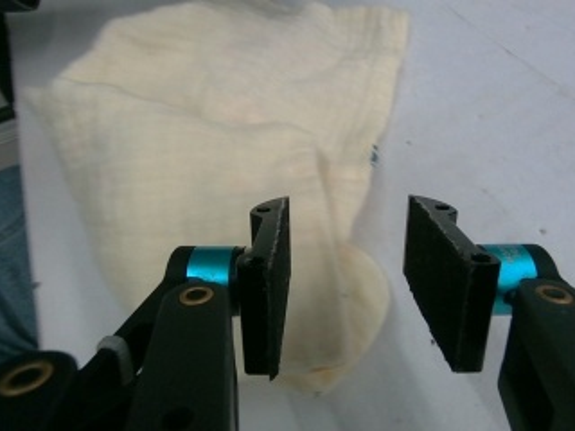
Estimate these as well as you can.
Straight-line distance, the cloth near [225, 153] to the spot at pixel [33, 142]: 12.8 centimeters.
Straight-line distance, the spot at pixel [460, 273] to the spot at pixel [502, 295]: 0.9 centimeters.
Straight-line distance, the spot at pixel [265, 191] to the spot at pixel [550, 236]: 11.8 centimeters.
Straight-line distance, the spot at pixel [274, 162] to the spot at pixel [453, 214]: 10.5 centimeters.
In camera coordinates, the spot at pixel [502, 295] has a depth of 7.2 centimeters.
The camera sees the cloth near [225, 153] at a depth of 18.8 centimeters.
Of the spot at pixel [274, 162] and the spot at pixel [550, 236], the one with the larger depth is the spot at pixel [274, 162].
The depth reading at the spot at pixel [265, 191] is 17.8 centimeters.
